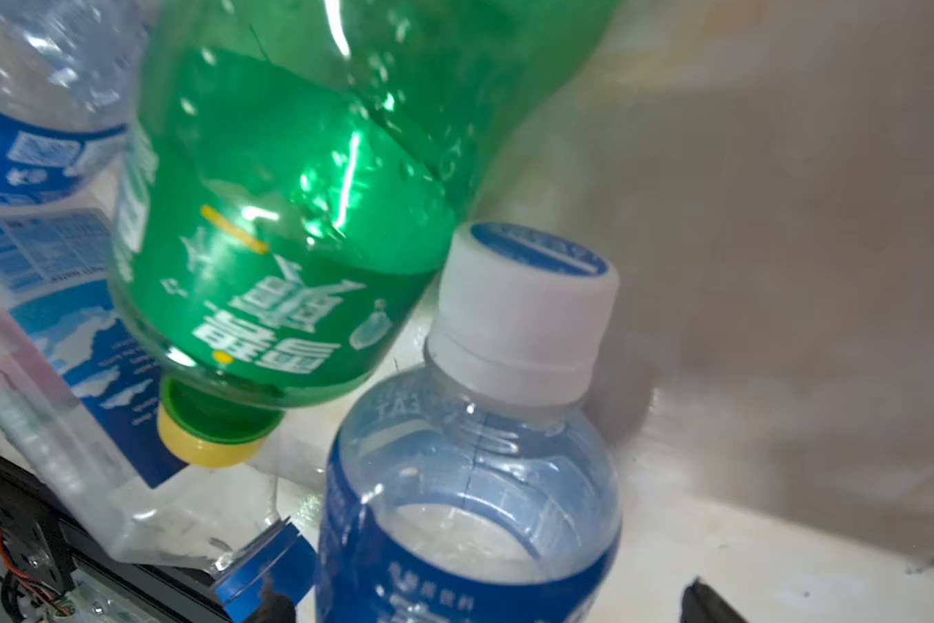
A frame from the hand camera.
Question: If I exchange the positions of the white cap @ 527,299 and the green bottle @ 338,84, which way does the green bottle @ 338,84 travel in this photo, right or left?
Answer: right

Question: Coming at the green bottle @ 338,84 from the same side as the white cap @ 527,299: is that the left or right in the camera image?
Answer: right

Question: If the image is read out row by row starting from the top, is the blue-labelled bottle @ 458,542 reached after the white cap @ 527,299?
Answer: yes

